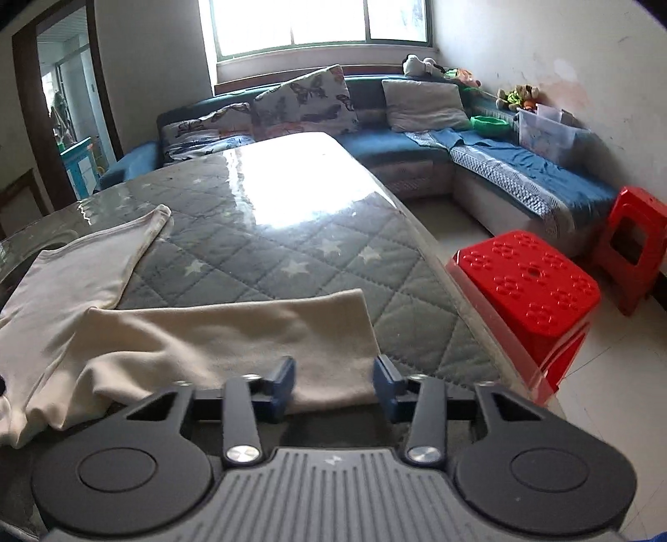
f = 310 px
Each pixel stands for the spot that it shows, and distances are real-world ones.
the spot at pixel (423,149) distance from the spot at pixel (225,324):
157.3 cm
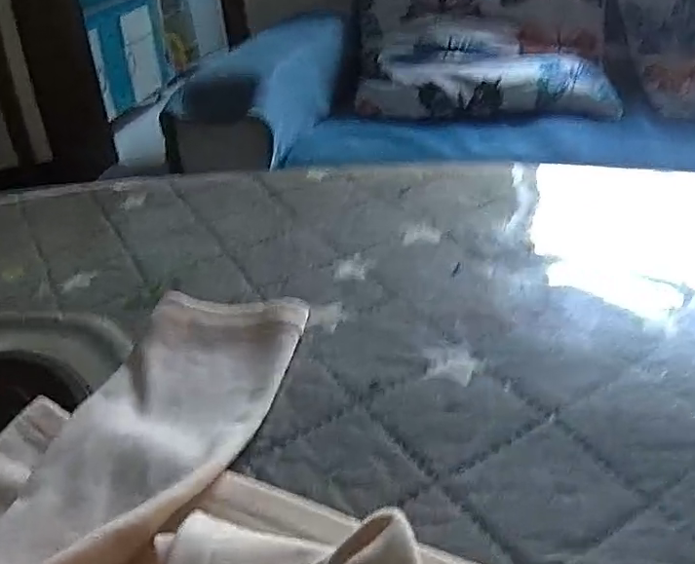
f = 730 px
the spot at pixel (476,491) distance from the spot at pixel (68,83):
258.7 cm
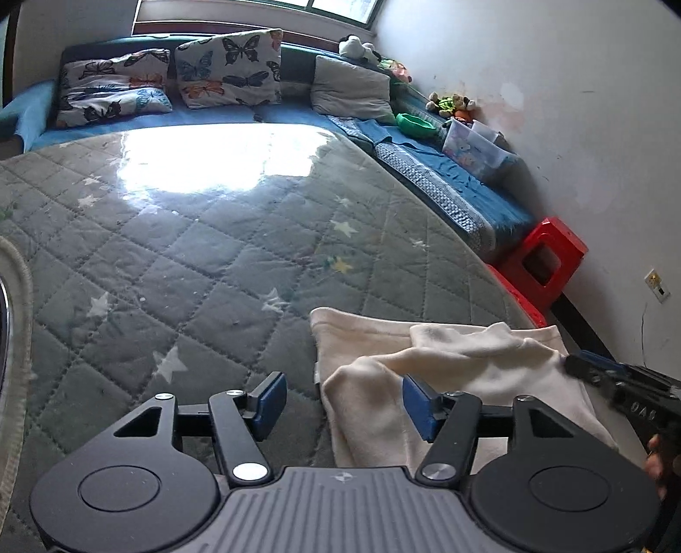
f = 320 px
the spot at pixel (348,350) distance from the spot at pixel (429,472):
14.3 cm
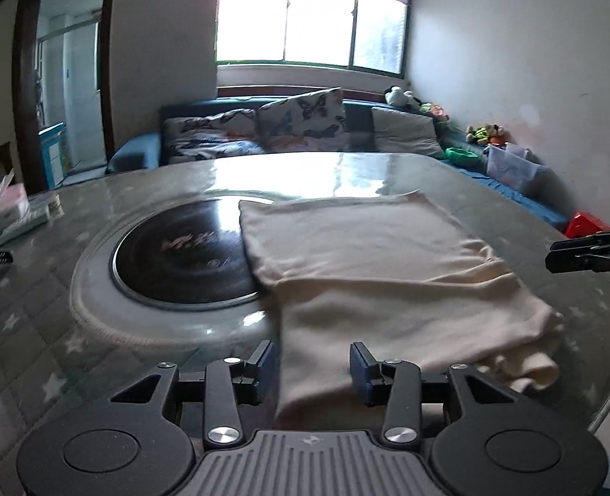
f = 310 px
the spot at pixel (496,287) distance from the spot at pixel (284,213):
24.9 cm
